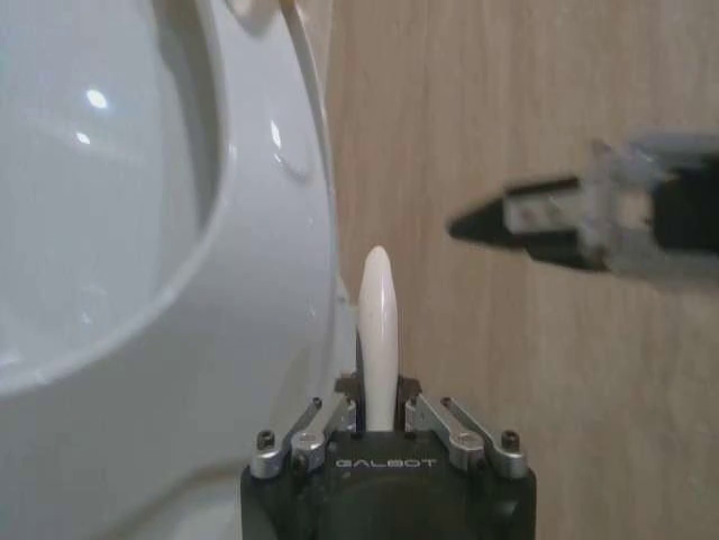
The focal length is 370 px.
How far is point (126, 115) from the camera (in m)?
0.227
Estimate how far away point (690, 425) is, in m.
0.377
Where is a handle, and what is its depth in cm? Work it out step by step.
Pixel: (379, 326)
Endpoints: (358, 338), (398, 338)
Size in pixels = 398 - 358 = 40 px
True size ≈ 1.8 cm
Distance from the camera = focal length · true size / size in pixels = 370 · 1.8 / 40 = 16.6 cm
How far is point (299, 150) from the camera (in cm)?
24.2
